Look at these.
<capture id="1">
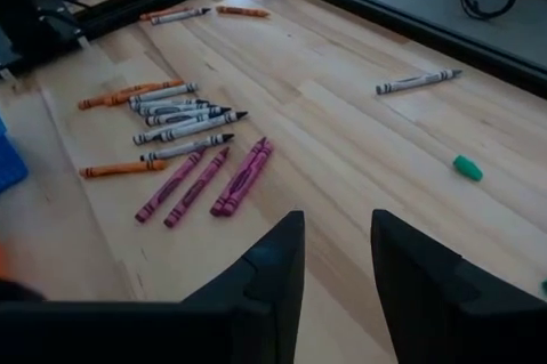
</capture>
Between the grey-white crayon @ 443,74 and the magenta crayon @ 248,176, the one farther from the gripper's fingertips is the grey-white crayon.
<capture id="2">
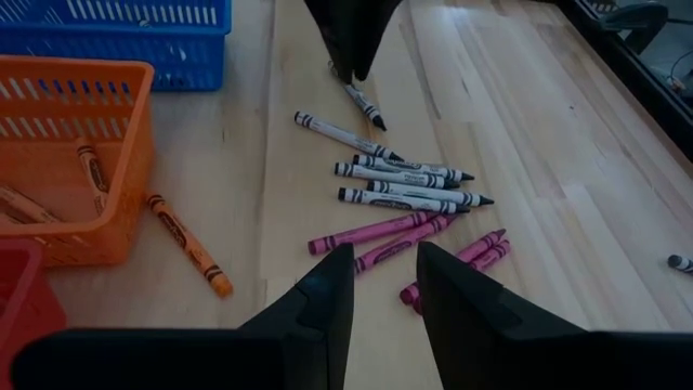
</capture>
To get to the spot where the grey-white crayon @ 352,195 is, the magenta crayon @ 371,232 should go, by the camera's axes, 1.2 cm left, 2.3 cm up and 1.5 cm forward.
